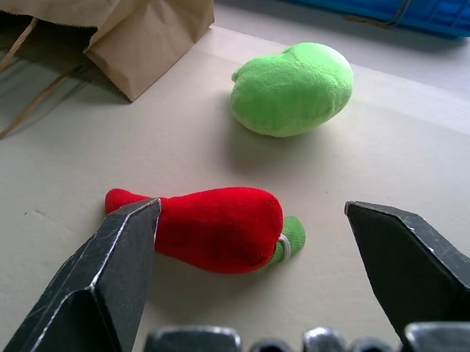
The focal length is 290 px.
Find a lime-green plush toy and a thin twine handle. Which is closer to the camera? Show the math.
Lime-green plush toy: at (286, 93), depth ≈ 18.7 cm
Thin twine handle: at (49, 88), depth ≈ 23.7 cm
Compare the depths: 18.7 < 23.7
Closer: lime-green plush toy
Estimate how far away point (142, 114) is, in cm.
22.7
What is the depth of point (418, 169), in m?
0.207
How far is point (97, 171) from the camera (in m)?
0.194
